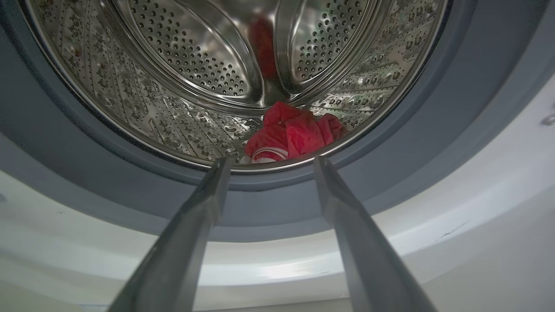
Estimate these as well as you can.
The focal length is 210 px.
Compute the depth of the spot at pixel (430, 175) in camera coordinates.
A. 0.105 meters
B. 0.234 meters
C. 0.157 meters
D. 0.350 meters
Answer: C. 0.157 meters
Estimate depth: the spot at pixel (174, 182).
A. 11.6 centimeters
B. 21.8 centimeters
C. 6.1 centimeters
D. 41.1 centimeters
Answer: B. 21.8 centimeters
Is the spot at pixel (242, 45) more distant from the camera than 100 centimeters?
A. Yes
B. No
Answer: B. No
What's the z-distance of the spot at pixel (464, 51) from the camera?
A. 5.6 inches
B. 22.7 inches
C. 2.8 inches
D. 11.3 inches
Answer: A. 5.6 inches
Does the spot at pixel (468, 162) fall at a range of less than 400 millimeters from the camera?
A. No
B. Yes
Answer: B. Yes
